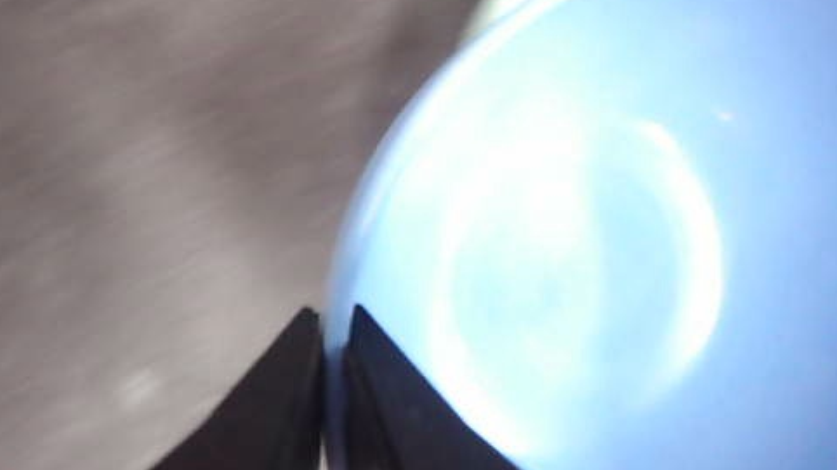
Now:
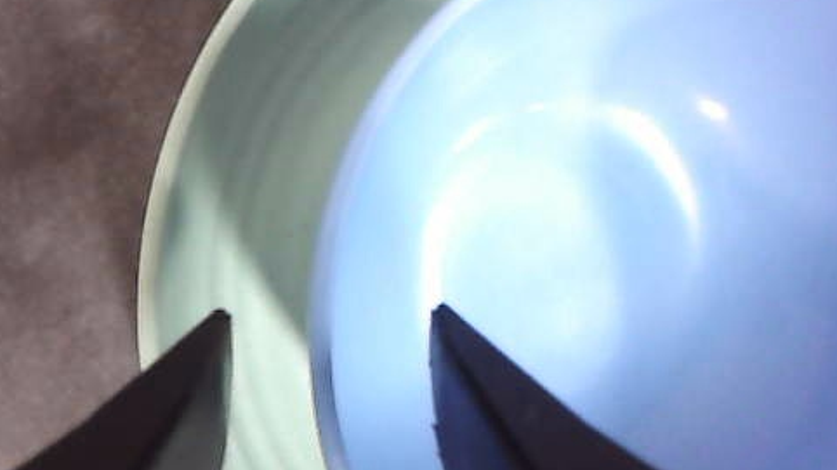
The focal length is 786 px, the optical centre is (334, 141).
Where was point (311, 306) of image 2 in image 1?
moved
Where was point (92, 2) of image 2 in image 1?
out of view
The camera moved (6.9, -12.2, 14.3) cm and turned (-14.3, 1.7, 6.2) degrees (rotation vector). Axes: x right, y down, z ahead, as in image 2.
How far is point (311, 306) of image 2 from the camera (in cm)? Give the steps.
Match in image 1: it moved, so can't triangulate
Depth ≈ 12.1 cm
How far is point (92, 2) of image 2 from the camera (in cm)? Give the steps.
Match in image 1: out of view, so can't triangulate
Depth ≈ 16.5 cm
